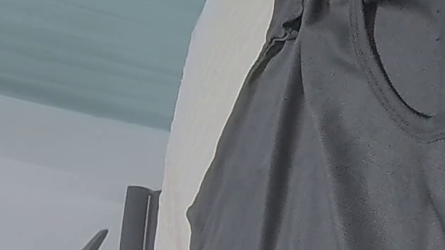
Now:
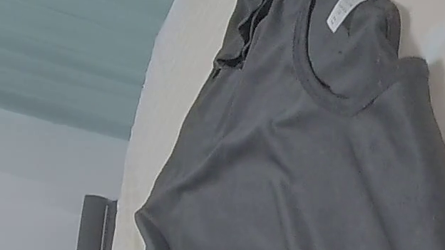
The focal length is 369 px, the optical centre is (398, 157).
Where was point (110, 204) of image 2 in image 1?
[153, 194]
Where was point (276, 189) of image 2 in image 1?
[322, 227]
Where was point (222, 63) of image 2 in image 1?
[259, 75]
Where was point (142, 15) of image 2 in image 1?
[178, 9]
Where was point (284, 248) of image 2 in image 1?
out of view
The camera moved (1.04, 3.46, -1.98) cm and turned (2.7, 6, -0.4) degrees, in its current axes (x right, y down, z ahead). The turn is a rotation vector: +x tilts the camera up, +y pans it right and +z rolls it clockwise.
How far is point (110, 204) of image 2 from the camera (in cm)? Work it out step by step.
In image 1: (153, 194)
Lens distortion: too large to triangulate
Estimated depth ≈ 204.4 cm
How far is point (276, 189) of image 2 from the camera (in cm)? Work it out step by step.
In image 1: (322, 227)
Lens distortion: small
With the camera's turn undone = (322, 227) rotated by (-2.7, -6, 0.4) degrees = (279, 247)
Disparity in y = 247 − 189 = 58 px
Pixels from centre = 247 − 157 = 90 px
Depth = (focal length × move down − pixels from centre × move ahead) ÷ disparity = (369 × 3.46 − 90 × (-1.98)) ÷ 58 = (1276.74 − (-178.2)) ÷ 58 = 1454.94 ÷ 58 = 25.1 cm
